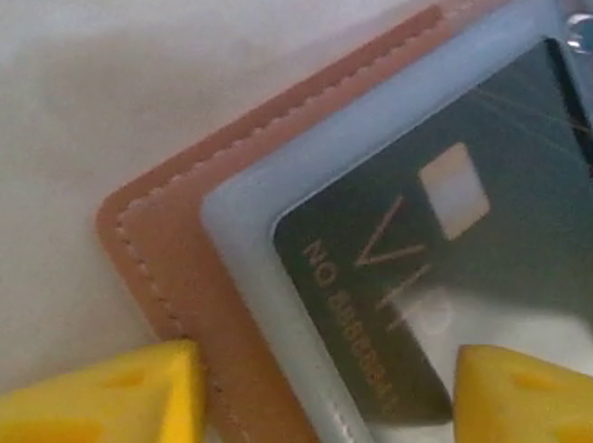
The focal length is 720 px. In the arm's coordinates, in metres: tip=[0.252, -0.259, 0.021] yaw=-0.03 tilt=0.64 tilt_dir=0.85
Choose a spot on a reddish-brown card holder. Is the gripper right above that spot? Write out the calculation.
Reddish-brown card holder: pixel (185, 252)
Going straight down, the gripper lands at: (328, 379)
Offset right in the picture ~ -0.018 m
Offset up in the picture ~ 0.016 m
Picture right, in the arm's axes = (cos(yaw), sin(yaw)) = (cos(-0.03), sin(-0.03)) = (1.000, -0.030)
Picture up, in the arm's axes = (-sin(yaw), cos(yaw)) = (0.030, 1.000)
Move = offset right * picture right + offset up * picture up = -0.018 * (1.000, -0.030) + 0.016 * (0.030, 1.000) = (-0.018, 0.017) m
Target = tip + move = (0.252, -0.259) + (-0.018, 0.017) = (0.234, -0.242) m
Length of the move = sqrt((-0.018)**2 + 0.017**2) = 0.025 m
Lined up (within 0.02 m)? 0.025 >= 0.02, so no
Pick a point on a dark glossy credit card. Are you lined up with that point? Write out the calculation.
Dark glossy credit card: pixel (478, 221)
Going straight down, the gripper lands at: (328, 379)
Offset right in the picture ~ 0.021 m
Offset up in the picture ~ 0.020 m
Picture right, in the arm's axes = (cos(yaw), sin(yaw)) = (cos(-0.03), sin(-0.03)) = (1.000, -0.030)
Picture up, in the arm's axes = (-sin(yaw), cos(yaw)) = (0.030, 1.000)
Move = offset right * picture right + offset up * picture up = 0.021 * (1.000, -0.030) + 0.020 * (0.030, 1.000) = (0.022, 0.019) m
Target = tip + move = (0.252, -0.259) + (0.022, 0.019) = (0.274, -0.240) m
Length of the move = sqrt(0.022**2 + 0.019**2) = 0.029 m
Lined up (within 0.02 m)? 0.029 >= 0.02, so no
